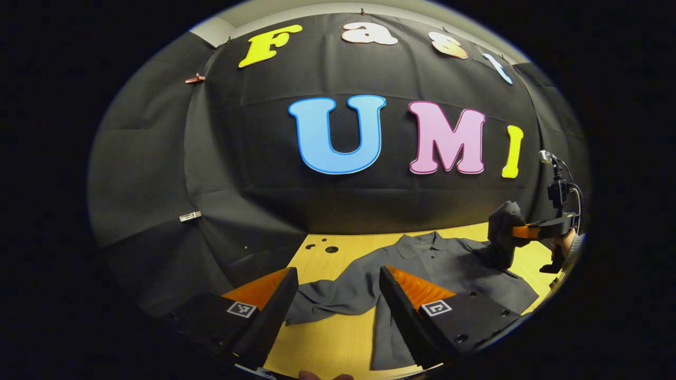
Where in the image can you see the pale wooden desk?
(338, 342)

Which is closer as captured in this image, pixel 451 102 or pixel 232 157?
pixel 451 102

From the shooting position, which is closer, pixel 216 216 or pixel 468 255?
pixel 468 255

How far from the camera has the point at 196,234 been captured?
492 mm

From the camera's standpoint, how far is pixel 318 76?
0.476 meters

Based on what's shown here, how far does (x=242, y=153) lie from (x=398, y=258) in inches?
30.10

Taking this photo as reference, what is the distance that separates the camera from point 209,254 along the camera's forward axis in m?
0.532

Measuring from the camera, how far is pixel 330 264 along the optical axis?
0.557m

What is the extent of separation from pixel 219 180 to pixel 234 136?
0.723 ft

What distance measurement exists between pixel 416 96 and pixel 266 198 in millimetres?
755

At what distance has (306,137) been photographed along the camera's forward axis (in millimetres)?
559

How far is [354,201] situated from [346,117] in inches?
14.12

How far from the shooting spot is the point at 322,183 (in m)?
0.633

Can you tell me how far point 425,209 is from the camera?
2.096ft

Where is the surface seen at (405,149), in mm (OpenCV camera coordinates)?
(245, -182, 552)

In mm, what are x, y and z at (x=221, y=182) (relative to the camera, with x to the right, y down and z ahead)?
(-500, -53, 603)

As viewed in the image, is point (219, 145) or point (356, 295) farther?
point (219, 145)

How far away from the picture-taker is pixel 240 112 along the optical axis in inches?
20.78
